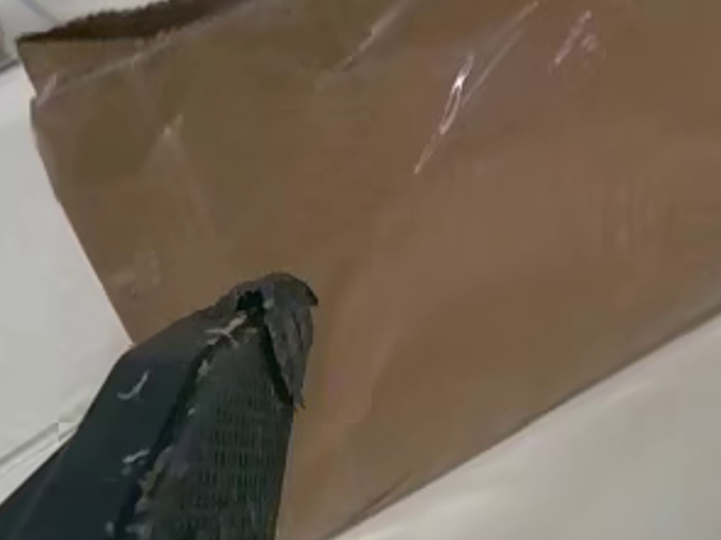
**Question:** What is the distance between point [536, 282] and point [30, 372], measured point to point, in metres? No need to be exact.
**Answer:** 0.17

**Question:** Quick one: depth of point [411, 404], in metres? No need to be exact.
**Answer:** 0.25

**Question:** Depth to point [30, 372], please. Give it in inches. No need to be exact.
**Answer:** 13

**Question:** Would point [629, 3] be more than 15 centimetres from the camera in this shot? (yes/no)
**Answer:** yes

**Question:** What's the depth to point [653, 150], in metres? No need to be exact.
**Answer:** 0.24

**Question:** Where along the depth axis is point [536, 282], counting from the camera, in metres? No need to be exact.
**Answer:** 0.25

